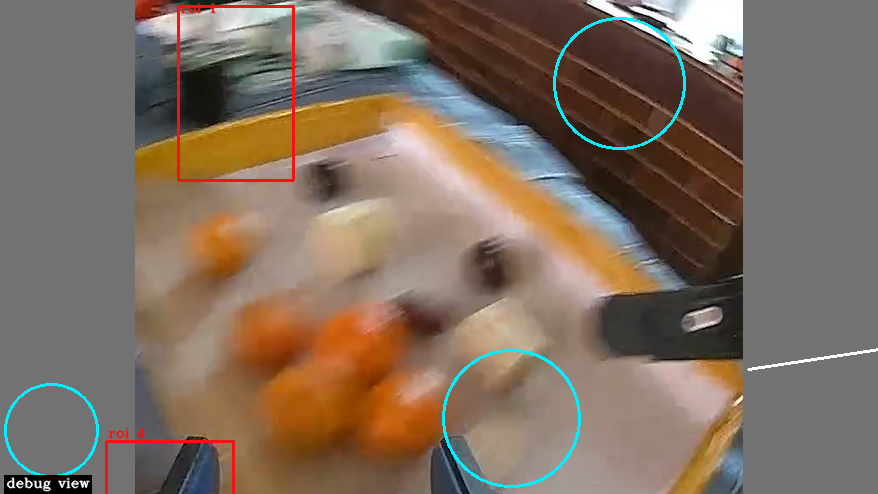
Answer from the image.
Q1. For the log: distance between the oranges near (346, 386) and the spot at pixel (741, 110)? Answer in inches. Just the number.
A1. 33.4

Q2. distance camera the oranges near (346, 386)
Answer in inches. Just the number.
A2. 8.1

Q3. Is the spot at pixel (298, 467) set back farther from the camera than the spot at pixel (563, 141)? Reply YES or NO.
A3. NO

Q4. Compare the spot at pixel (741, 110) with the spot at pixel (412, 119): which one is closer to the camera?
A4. spot at pixel (412, 119)

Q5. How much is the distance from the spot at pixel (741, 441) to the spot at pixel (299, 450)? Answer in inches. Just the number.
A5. 10.2

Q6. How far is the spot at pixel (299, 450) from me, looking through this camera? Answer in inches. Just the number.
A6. 7.7

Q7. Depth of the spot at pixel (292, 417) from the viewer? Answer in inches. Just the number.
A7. 7.4

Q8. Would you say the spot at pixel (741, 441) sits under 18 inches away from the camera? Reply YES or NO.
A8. YES

